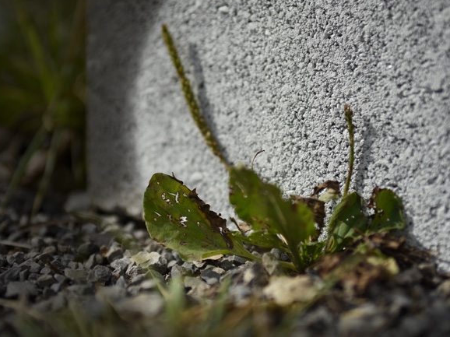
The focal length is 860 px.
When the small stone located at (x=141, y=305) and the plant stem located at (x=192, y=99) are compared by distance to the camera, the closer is the small stone.
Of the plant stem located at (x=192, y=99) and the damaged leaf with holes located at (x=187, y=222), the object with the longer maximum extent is the plant stem.
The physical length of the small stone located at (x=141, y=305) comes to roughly 2.3 centimetres.
